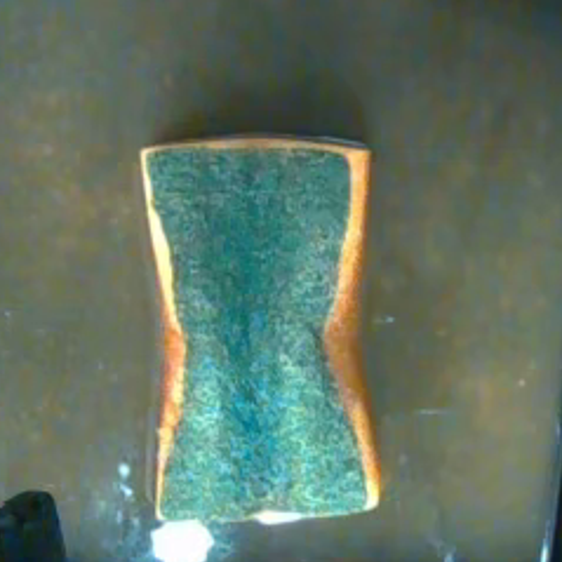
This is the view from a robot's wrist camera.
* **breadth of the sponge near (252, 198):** 1.7 inches
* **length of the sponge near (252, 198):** 3.5 inches
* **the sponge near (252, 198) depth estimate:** 6.8 inches
